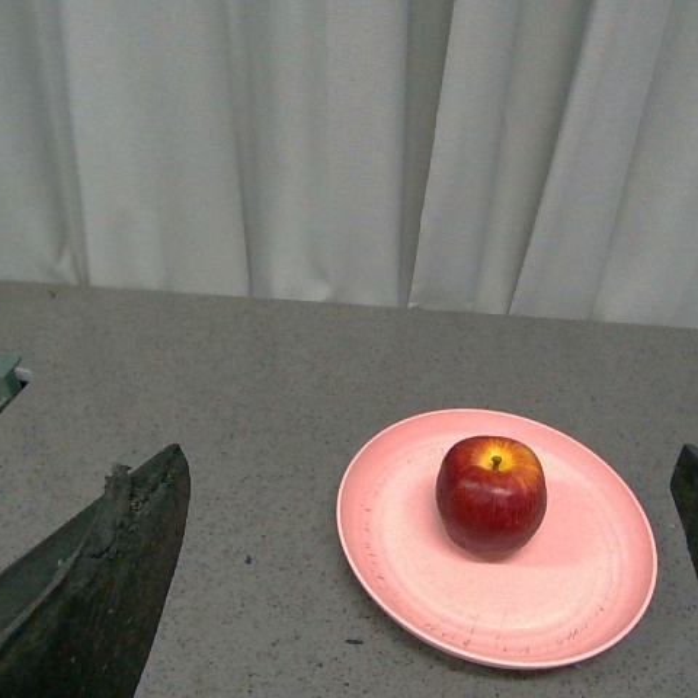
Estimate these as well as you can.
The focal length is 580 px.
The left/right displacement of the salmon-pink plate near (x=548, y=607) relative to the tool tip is 4 in to the right.
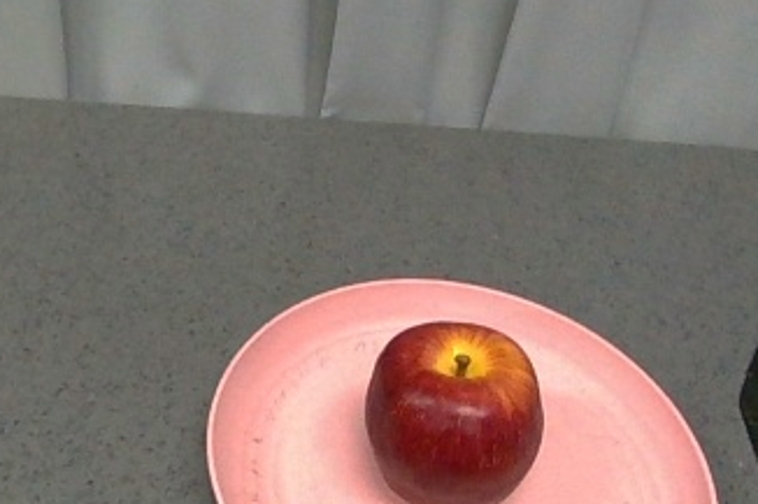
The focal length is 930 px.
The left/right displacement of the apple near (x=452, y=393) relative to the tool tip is 3 in to the right.
